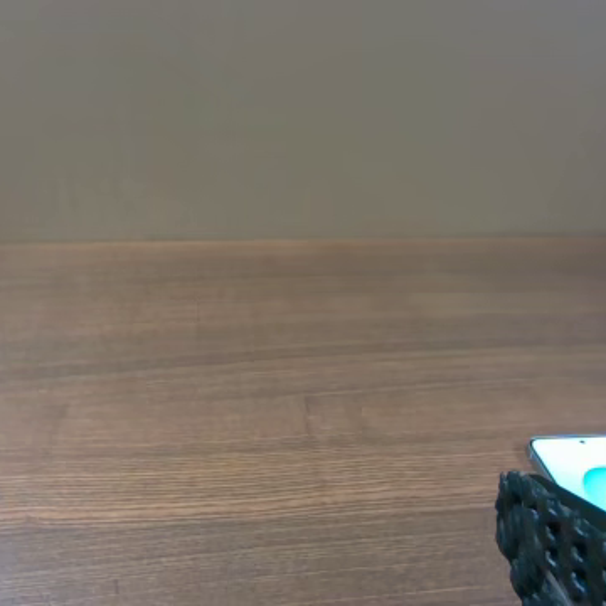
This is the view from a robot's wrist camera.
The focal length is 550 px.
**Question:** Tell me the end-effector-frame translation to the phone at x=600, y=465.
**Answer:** Right: 20.6 cm; down: 15.6 cm; forward: 17.7 cm

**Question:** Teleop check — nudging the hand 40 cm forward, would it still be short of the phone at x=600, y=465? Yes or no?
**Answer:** No

